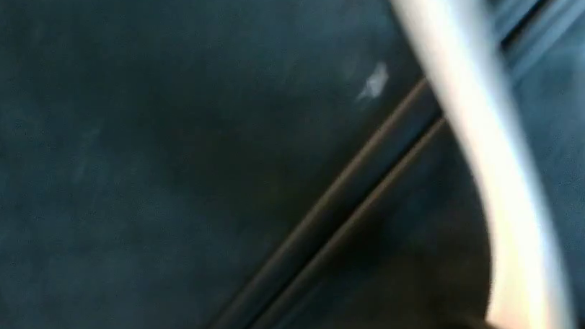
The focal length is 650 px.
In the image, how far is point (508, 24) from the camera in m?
0.121

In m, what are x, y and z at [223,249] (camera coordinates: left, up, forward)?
(0.015, -0.018, 0.137)

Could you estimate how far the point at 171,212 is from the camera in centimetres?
13.7

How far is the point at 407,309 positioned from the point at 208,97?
0.060 m

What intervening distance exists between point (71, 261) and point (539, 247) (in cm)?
9.6

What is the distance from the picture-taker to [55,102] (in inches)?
5.33

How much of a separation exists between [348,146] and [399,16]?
0.026 metres

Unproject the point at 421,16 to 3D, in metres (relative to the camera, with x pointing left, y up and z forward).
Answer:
(-0.023, 0.027, 0.121)

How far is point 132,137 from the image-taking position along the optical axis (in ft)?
0.443

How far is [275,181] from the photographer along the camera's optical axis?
134 mm

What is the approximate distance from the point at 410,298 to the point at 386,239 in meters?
0.014

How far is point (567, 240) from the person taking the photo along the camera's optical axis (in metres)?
0.128

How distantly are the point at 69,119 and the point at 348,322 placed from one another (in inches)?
2.84

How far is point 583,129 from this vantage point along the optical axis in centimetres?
12.4

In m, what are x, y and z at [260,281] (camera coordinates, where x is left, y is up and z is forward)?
(0.007, -0.025, 0.138)

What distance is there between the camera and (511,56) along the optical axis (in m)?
0.122

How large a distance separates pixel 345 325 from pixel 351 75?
0.172 ft

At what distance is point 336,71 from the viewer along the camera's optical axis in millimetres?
128
